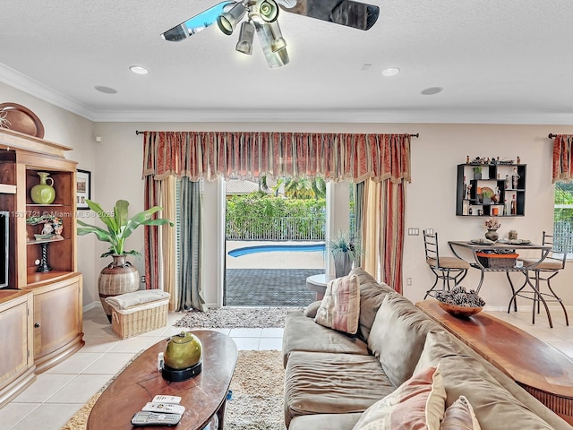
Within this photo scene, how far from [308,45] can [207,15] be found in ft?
3.92

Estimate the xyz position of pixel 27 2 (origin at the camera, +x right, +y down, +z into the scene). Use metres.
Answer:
(-1.70, -1.40, 2.09)

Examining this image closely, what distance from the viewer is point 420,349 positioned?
1782mm

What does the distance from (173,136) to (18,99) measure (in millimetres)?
1679

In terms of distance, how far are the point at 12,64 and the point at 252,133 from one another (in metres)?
2.62

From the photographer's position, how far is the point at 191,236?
4.58 meters

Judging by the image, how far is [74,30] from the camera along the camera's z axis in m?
2.41

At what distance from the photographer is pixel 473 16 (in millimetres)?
2209

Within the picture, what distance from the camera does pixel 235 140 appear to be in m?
4.52

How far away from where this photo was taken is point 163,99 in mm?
4023

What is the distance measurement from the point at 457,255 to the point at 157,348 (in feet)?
13.4

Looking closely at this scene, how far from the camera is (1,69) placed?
3.08 meters

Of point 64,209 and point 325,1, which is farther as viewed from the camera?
point 64,209

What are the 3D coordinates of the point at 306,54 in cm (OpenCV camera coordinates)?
(18, -141, 279)

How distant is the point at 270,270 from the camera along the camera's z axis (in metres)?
7.62

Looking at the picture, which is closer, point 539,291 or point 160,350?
point 160,350

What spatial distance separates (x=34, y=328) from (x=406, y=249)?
14.5 feet

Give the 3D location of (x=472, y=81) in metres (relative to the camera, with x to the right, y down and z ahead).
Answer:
(1.97, -1.42, 3.36)

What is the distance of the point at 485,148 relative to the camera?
456cm

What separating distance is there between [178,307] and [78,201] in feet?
6.57

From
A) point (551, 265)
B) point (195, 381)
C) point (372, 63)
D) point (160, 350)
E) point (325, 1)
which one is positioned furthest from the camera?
point (551, 265)

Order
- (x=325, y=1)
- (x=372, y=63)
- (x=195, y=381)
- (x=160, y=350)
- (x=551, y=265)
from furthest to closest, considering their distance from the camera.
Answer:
1. (x=551, y=265)
2. (x=372, y=63)
3. (x=160, y=350)
4. (x=195, y=381)
5. (x=325, y=1)
